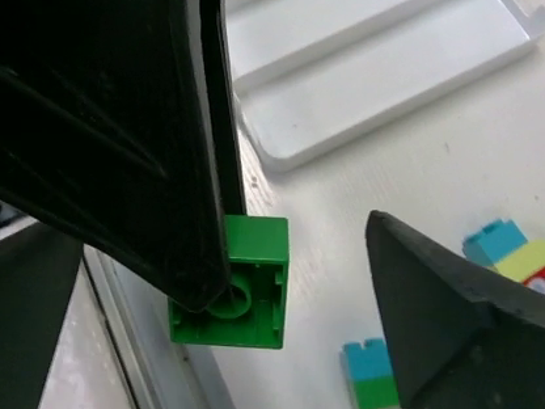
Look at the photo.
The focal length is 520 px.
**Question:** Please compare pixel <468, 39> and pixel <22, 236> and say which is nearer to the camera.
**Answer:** pixel <22, 236>

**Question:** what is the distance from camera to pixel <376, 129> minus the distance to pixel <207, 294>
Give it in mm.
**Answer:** around 302 millimetres

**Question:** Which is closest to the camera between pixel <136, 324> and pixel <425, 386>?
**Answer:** pixel <425, 386>

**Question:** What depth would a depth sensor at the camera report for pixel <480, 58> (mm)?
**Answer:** around 444 millimetres

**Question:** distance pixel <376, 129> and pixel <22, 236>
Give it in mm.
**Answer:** around 352 millimetres

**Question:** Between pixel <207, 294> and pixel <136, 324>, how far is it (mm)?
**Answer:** around 295 millimetres

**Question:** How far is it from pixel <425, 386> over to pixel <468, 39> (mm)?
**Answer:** around 408 millimetres

